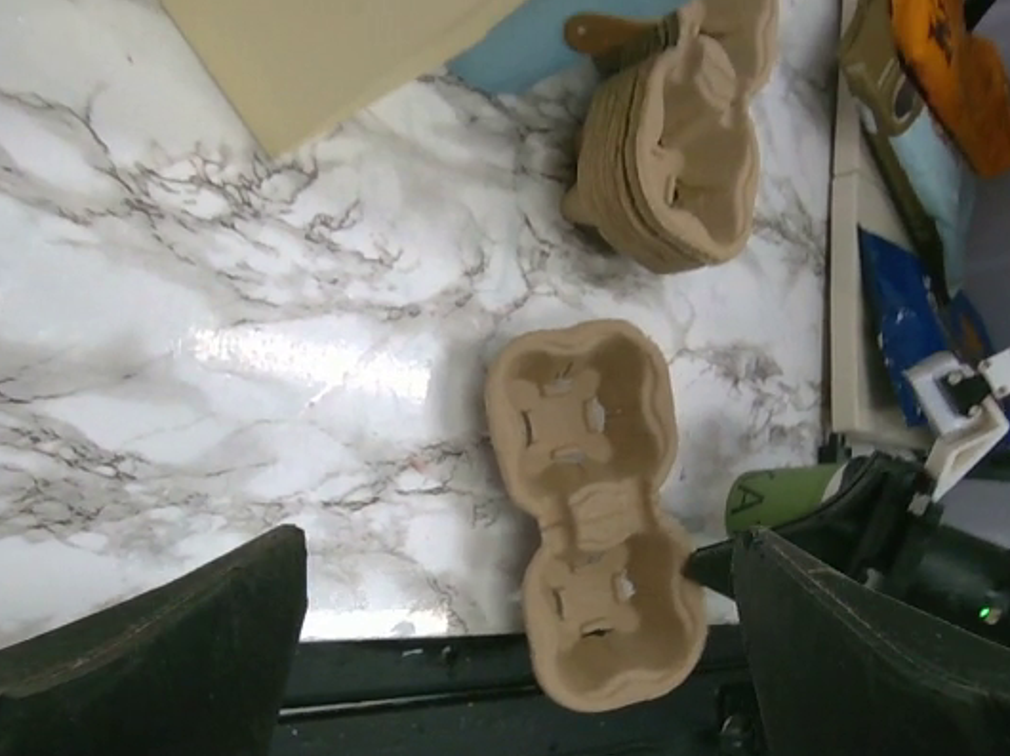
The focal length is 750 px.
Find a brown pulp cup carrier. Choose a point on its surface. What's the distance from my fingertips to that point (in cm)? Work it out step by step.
Where the fingertips would meet: pixel (519, 545), depth ~ 14.9 cm
Brown pulp cup carrier: pixel (578, 395), depth ~ 45.4 cm
Ahead = object depth - fingertip depth = 45.4 - 14.9 = 30.5 cm
Right of the fingertips ~ 2.2 cm
Down from the fingertips ~ -5.3 cm
Straight-line distance = sqrt(ahead**2 + right**2 + down**2) = sqrt(30.5**2 + 2.2**2 + (-5.3)**2) = 31.0 cm
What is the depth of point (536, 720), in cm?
45.5
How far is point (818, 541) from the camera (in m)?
0.383
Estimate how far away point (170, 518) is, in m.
0.317
